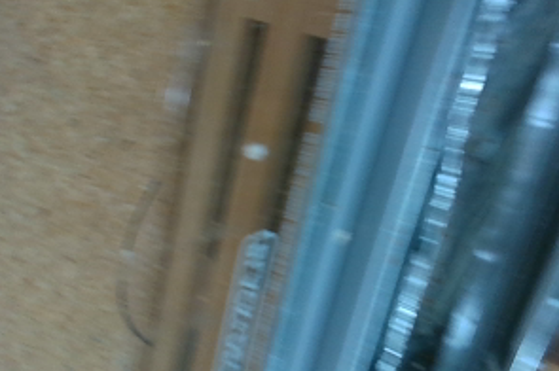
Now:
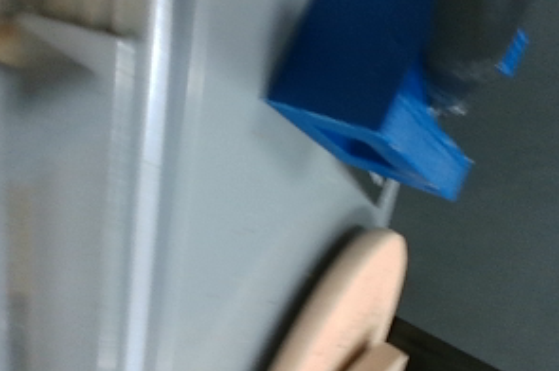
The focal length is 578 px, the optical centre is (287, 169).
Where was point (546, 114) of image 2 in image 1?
out of view
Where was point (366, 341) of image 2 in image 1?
out of view
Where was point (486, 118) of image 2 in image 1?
out of view
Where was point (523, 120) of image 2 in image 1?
out of view
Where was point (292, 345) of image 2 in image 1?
out of view
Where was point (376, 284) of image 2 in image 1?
out of view
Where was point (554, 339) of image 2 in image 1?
out of view
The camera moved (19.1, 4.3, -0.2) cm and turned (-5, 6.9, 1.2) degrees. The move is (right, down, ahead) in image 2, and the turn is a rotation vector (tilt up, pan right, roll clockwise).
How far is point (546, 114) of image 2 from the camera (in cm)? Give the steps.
Match in image 1: out of view, so can't triangulate
Estimated depth: about 38.8 cm
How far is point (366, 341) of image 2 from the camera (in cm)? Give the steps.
Match in image 1: out of view, so can't triangulate
Estimated depth: about 26.7 cm
